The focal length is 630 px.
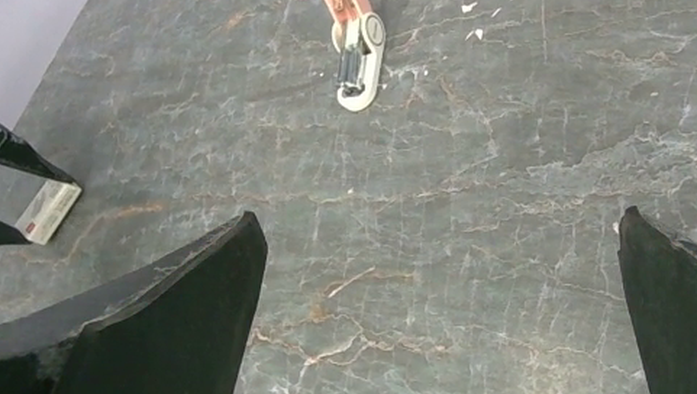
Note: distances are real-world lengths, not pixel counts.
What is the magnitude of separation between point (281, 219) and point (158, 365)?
0.33 metres

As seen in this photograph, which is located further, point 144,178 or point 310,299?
point 144,178

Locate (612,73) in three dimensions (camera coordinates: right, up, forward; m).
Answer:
(0.143, 0.067, 0.320)

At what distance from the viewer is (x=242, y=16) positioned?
0.54 m

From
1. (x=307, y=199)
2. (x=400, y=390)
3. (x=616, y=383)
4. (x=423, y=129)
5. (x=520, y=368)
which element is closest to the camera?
(x=616, y=383)

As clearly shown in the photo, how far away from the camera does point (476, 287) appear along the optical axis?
0.33 metres

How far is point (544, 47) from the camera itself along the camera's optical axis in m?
0.35

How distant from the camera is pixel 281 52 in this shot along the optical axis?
493 millimetres

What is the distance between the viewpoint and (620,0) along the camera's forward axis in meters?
0.33

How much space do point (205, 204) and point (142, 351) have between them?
38.7cm

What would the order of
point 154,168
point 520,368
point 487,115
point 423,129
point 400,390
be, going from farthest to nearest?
point 154,168
point 423,129
point 487,115
point 400,390
point 520,368

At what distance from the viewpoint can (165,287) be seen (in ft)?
0.34

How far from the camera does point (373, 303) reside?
0.36m

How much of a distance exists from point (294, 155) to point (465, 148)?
13.2cm

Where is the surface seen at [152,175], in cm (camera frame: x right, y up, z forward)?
(-15.3, 1.8, 52.8)

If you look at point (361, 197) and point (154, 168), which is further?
point (154, 168)

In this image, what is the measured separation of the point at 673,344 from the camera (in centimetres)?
10.8

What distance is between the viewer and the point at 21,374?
0.236 feet

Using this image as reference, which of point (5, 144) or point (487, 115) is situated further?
point (5, 144)

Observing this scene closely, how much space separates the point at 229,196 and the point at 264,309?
3.80 inches

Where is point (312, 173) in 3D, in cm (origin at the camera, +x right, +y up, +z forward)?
(-2.2, 1.6, 42.5)

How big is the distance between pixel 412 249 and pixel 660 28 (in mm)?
184

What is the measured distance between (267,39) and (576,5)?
25.4 centimetres
